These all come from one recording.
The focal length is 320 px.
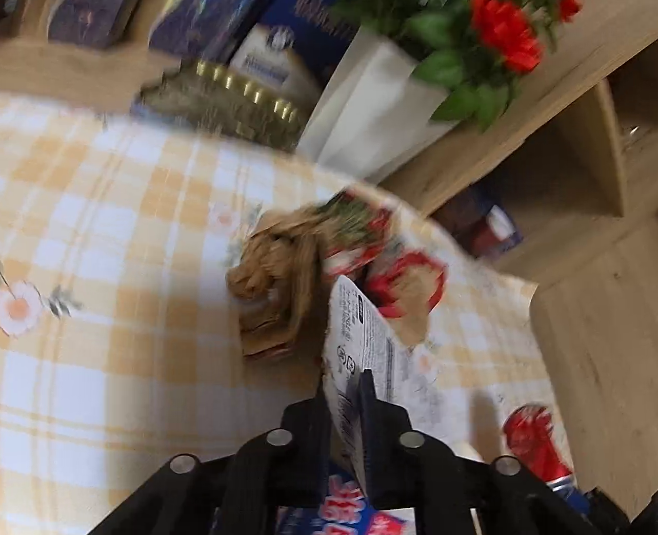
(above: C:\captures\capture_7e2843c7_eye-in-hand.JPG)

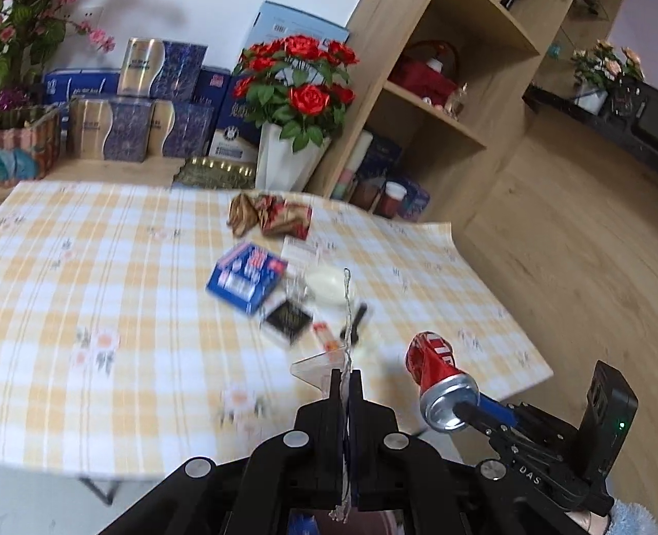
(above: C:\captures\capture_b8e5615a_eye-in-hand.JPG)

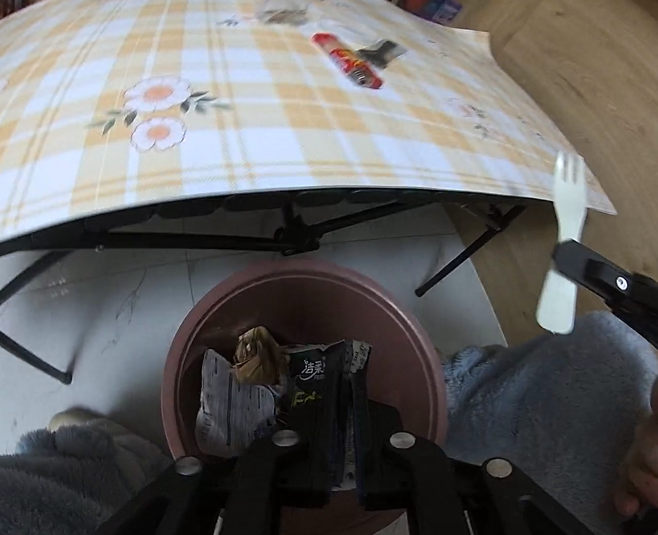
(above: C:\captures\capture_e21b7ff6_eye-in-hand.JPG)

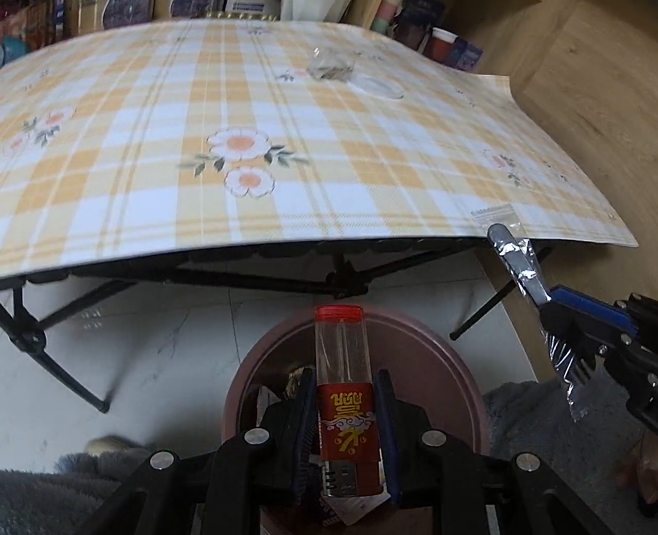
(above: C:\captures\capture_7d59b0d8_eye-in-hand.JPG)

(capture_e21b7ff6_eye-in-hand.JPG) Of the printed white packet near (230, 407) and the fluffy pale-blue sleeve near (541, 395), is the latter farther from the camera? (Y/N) N
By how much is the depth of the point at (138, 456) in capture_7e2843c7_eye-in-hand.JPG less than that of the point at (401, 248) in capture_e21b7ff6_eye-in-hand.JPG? 72.7 centimetres
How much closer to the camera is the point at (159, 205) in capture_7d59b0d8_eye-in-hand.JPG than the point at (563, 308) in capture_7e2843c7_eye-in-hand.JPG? 50.2 centimetres
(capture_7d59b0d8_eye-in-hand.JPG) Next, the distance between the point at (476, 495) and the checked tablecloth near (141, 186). about 18.1 centimetres
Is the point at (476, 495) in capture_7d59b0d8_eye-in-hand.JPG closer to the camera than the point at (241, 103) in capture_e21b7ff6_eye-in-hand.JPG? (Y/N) Y
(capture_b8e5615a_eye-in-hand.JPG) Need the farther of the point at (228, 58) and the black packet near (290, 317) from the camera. the point at (228, 58)
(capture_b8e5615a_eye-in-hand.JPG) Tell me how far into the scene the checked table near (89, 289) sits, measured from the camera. about 33.0 centimetres
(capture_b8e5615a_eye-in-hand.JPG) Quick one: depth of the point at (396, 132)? about 108.5 centimetres
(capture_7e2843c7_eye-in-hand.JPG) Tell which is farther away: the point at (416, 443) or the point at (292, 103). the point at (292, 103)
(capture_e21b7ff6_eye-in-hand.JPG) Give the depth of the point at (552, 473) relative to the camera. about 17.0 centimetres
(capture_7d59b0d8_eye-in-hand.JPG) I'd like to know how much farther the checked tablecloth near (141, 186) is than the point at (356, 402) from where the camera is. about 2.6 centimetres
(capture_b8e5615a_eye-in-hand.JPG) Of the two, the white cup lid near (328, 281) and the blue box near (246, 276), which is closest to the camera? the blue box
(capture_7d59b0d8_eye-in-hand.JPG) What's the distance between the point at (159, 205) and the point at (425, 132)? about 24.0 centimetres
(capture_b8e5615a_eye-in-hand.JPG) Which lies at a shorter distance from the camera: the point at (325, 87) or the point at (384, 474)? the point at (384, 474)
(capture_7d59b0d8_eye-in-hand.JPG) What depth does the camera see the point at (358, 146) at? about 21.2 centimetres
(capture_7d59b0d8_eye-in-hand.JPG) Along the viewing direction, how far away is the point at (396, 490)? about 6.2 centimetres
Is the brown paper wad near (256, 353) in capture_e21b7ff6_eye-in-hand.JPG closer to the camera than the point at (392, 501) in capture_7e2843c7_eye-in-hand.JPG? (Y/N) N
